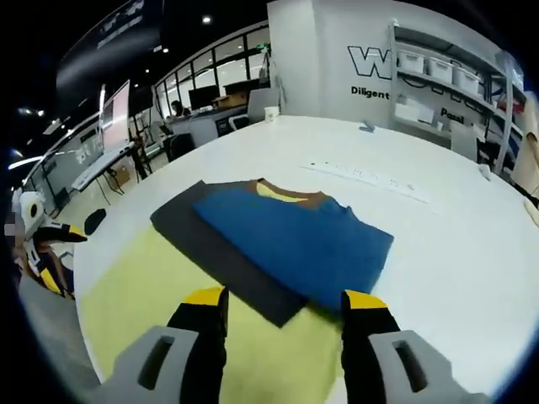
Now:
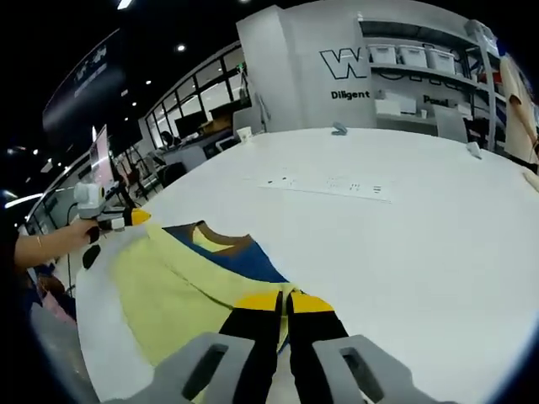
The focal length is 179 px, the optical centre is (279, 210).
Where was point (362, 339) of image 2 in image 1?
on the gripper
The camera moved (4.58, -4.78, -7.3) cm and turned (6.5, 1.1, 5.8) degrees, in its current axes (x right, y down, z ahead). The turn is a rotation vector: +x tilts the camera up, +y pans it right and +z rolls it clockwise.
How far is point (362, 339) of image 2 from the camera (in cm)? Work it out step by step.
In image 1: it moves with the camera, so can't triangulate
Estimated depth: about 5.4 cm
